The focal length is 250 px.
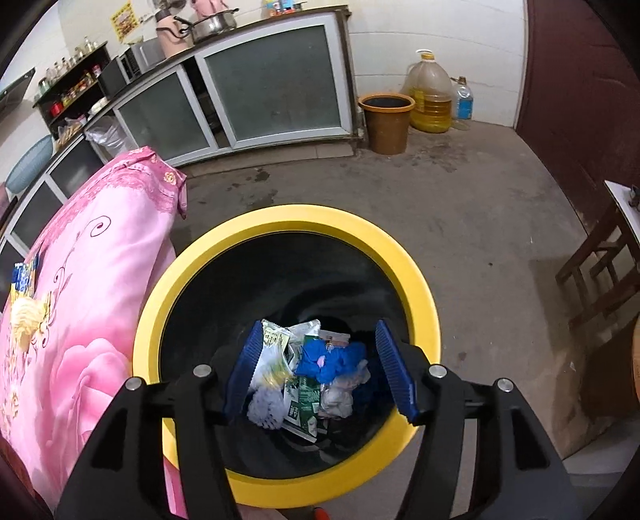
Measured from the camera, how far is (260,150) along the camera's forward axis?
1154 mm

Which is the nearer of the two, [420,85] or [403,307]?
[403,307]

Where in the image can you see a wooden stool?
[600,272]

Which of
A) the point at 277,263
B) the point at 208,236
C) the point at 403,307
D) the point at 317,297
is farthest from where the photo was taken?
the point at 317,297

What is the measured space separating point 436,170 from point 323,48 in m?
0.730

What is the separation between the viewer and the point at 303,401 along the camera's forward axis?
0.967 feet

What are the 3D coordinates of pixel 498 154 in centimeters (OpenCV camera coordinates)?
(101.2, -60.0, 102.5)

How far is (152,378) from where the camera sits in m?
0.168

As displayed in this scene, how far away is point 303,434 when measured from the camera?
0.896 feet

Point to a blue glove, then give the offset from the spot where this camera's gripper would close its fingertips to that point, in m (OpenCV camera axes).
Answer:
(328, 360), offset (0.009, 0.085, 0.152)

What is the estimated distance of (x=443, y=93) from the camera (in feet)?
3.290

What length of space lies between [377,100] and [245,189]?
2.678 feet

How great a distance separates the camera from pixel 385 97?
1.034 meters

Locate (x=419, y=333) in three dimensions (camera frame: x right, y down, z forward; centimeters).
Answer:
(6.7, 4.9, 15.2)

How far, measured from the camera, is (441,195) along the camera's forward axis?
2.947ft

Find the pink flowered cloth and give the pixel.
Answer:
(88,288)

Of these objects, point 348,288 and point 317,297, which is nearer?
point 348,288

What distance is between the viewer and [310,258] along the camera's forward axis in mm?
268

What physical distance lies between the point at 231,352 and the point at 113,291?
0.217 meters

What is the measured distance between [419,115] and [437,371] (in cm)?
148.4
